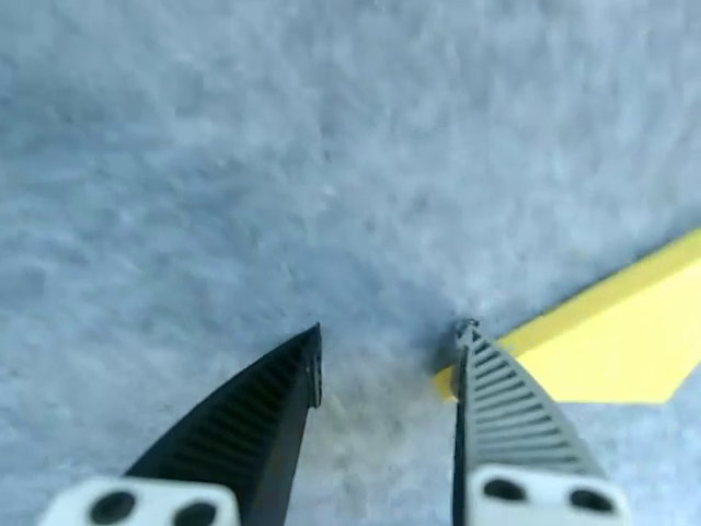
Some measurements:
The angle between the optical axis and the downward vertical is 37 deg.
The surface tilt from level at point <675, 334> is 4 deg.
